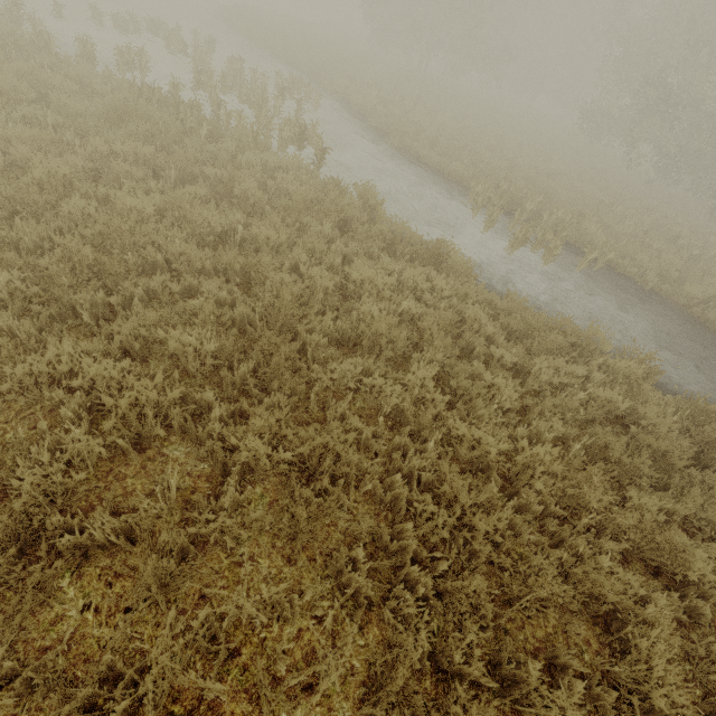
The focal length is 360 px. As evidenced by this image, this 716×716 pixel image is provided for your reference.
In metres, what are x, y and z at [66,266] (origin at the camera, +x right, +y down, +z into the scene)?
(-3.40, -1.06, 4.18)

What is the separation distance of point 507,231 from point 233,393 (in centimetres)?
979

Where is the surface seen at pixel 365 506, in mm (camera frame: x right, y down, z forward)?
(73, 1495, 3611)

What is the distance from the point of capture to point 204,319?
4.06 m

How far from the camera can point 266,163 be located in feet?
26.3

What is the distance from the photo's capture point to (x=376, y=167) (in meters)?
11.5

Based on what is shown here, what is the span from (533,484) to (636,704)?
5.93 ft

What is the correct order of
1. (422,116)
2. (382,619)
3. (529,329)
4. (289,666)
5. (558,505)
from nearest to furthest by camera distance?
(289,666) < (382,619) < (558,505) < (529,329) < (422,116)

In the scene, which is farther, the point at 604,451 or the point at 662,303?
the point at 662,303

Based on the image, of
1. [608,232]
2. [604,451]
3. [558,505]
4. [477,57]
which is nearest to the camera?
[558,505]

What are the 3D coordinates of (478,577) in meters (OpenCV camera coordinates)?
(0.97, 1.77, 2.88)

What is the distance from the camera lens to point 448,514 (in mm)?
3434

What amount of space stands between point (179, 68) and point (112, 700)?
59.3ft

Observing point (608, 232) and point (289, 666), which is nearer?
point (289, 666)

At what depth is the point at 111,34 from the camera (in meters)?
14.4

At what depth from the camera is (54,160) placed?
18.0ft

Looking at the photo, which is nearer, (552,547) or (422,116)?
(552,547)

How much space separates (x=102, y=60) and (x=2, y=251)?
37.9 feet

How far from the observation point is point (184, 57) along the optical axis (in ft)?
46.2

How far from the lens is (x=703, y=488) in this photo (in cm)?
473

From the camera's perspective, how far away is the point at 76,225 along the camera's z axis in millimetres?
4984

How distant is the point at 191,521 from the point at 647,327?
34.0 ft

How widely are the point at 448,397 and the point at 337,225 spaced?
179 inches
